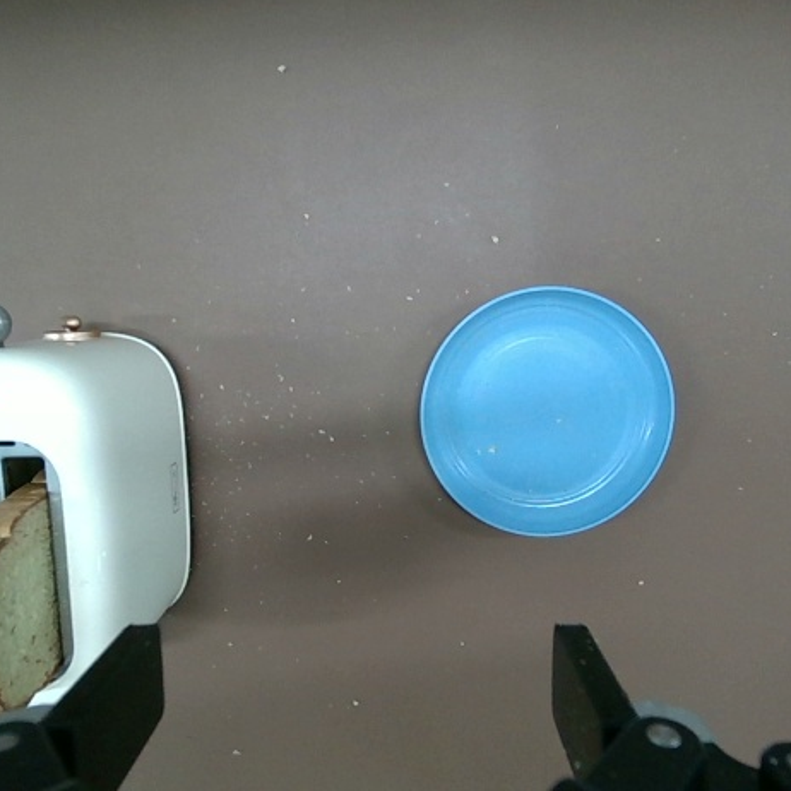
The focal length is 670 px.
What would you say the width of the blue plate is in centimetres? 19.8
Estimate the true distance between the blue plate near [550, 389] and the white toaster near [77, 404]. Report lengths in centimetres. 34.1
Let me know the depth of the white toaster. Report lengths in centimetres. 38.0
